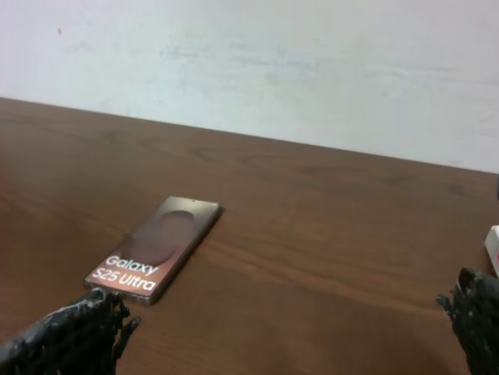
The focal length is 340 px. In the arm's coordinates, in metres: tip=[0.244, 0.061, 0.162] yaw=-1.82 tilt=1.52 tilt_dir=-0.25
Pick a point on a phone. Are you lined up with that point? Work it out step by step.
Phone: at (137, 270)
Going straight down, the gripper lands: below the image
Offset right in the image ≈ -0.124 m
Offset up in the image ≈ 0.183 m
Image right, in the arm's axes = (cos(yaw), sin(yaw)) = (cos(-1.82), sin(-1.82)) = (-0.247, -0.969)
Image up, in the arm's axes = (-sin(yaw), cos(yaw)) = (0.969, -0.247)
Move = offset right * image right + offset up * image up = -0.124 * (-0.247, -0.969) + 0.183 * (0.969, -0.247) = (0.208, 0.075) m
Target = tip + move = (0.244, 0.061) + (0.208, 0.075) = (0.452, 0.136) m
Length of the move = sqrt(0.208^2 + 0.075^2) = 0.221 m
Lined up (within 0.02 m)? 0.221 >= 0.02, so no
